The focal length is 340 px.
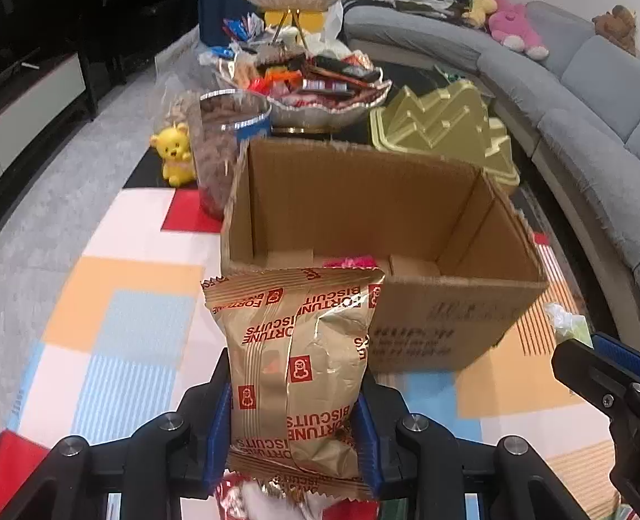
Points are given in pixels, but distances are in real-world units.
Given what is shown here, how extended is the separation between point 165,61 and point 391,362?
19.65 inches

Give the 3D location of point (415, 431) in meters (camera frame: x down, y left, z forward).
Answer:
(0.041, -0.024, 0.074)

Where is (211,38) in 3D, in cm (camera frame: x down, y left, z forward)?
(-167.0, 76.8, 207.5)

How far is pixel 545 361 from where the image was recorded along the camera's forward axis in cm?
34.3

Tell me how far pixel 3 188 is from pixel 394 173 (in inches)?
52.59

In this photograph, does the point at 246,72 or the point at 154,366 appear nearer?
the point at 154,366

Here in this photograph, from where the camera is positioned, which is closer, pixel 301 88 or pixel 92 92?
pixel 301 88

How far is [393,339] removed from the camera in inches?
9.97

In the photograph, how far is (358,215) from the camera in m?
0.35

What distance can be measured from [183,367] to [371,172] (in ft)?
0.84

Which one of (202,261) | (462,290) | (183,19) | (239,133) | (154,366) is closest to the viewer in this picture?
(462,290)

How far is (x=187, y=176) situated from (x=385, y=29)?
5.285ft

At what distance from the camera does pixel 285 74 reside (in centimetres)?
45.7

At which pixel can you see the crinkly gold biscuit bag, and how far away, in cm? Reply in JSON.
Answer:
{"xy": [296, 367], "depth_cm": 8.7}

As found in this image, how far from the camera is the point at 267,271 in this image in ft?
0.36

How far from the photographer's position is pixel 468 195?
0.33 metres

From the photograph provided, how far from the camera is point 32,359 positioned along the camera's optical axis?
26.7 cm

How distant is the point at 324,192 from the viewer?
0.32 m
